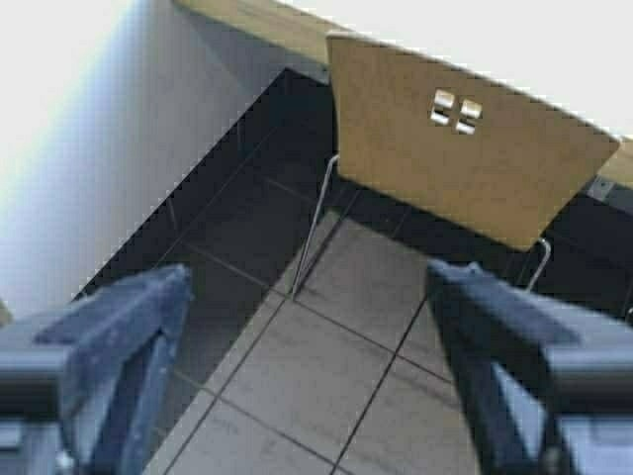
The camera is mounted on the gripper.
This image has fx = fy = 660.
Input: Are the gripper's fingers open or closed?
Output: The gripper's fingers are open, with a gap between them.
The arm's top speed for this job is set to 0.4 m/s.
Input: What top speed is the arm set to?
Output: 0.4 m/s
Input: What's the range from the camera to the floor near (336,376)? Tell me briefly.
Output: About 1.36 metres from the camera.
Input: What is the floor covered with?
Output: Grey tiles
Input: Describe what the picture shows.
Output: Two blurred gripper fingers are in front of a grey tiled floor, with a brown panel on bent metal rods beneath a white surface at the top and a pale wall on the left.
Input: Which is at less depth: the point at (478,249) or the point at (391,161)? Tell me briefly.
Output: The point at (391,161) sits closer.
